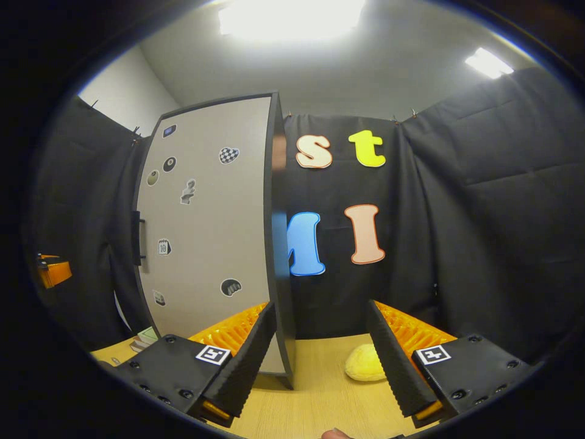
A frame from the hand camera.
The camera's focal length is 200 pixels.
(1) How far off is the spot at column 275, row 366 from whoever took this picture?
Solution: Its depth is about 12.2 inches.
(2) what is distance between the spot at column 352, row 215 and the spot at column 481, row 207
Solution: I get 22.7 inches.
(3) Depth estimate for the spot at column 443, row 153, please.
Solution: The spot at column 443, row 153 sits about 25.6 inches away.
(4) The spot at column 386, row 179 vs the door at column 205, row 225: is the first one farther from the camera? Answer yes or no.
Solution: Yes
